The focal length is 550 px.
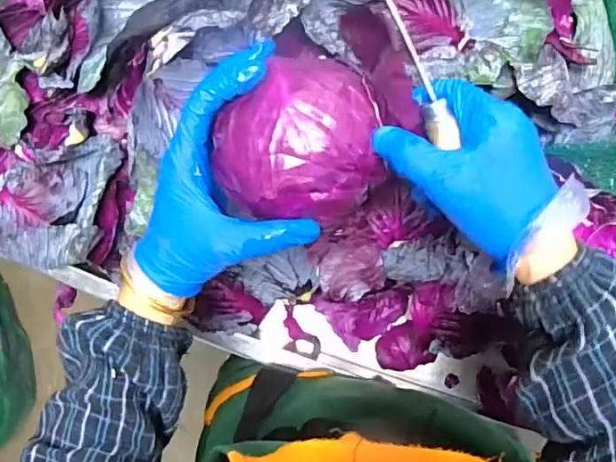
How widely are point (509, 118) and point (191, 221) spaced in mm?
194

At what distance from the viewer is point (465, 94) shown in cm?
29.7

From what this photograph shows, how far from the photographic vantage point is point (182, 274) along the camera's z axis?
33.6 cm

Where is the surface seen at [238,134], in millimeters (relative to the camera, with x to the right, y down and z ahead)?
(-39, -55, 308)

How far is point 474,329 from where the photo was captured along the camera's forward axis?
0.473m

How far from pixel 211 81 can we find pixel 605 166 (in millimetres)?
360

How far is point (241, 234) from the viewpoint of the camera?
321 millimetres

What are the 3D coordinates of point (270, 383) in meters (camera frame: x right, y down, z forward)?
(-0.032, 0.130, 0.457)

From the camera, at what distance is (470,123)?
288mm

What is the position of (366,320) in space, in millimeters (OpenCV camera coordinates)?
(56, 86, 519)

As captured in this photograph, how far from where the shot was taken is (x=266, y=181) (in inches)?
12.00

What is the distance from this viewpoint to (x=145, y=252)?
0.343 meters

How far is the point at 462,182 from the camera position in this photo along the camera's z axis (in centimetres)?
27.5

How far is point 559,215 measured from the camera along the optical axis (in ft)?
0.833
